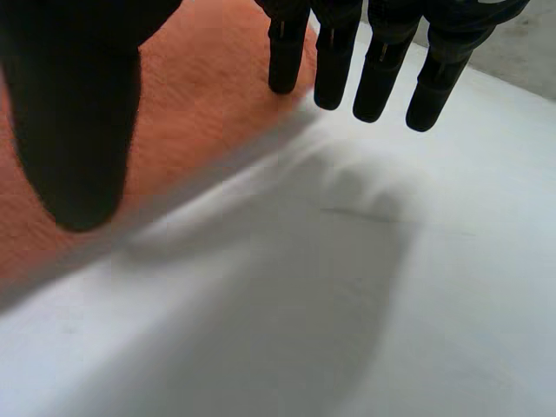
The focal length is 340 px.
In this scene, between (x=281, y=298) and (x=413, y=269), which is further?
(x=413, y=269)

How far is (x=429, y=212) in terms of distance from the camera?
19.3cm

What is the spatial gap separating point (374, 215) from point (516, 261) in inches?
3.06

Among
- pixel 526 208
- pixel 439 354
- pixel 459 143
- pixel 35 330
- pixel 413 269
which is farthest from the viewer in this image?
pixel 459 143

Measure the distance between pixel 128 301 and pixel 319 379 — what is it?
0.068 meters

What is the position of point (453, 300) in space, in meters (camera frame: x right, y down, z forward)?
(0.077, 0.041, 0.147)

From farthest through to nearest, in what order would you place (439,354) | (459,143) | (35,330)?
(459,143) > (439,354) > (35,330)

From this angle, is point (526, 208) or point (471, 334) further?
point (526, 208)

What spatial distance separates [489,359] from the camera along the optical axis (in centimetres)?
12.9

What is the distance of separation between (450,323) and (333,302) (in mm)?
50

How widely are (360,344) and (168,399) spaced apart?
0.217 feet

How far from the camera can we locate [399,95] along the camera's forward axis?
1.073 feet

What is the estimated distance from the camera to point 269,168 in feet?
0.618

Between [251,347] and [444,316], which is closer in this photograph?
[251,347]

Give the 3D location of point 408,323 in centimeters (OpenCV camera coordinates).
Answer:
(5.2, 4.6, 13.3)

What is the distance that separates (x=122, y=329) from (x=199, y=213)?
59mm

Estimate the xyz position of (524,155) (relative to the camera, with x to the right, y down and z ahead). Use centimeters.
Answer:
(21.3, -4.3, 29.0)

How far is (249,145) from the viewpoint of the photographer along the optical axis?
20.1 centimetres

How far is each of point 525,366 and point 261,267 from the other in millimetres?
108

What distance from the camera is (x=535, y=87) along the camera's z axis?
19.94 inches

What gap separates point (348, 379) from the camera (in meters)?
0.111

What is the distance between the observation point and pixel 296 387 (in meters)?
0.106

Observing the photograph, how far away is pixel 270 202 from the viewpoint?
16.7 cm
